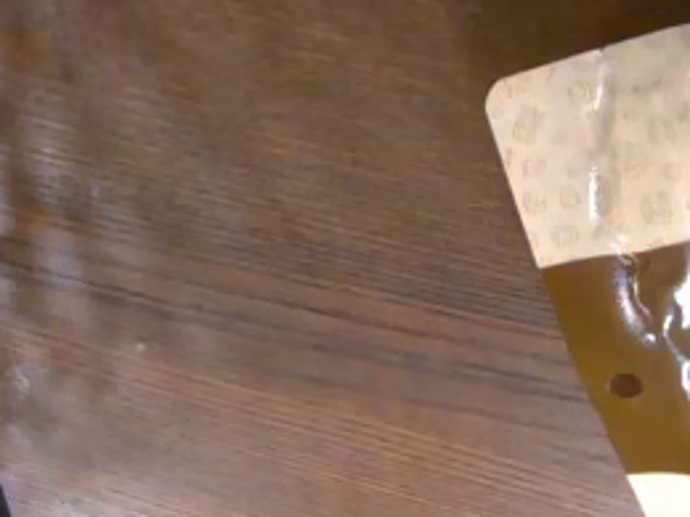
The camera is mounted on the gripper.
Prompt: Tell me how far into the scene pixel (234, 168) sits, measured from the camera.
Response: Approx. 23.2 cm.

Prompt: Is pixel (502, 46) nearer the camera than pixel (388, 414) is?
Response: Yep.

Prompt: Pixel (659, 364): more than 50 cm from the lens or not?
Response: Nope.

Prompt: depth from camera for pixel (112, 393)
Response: Approx. 26.7 cm.

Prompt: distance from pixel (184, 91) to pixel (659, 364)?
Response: Approx. 13.8 cm.

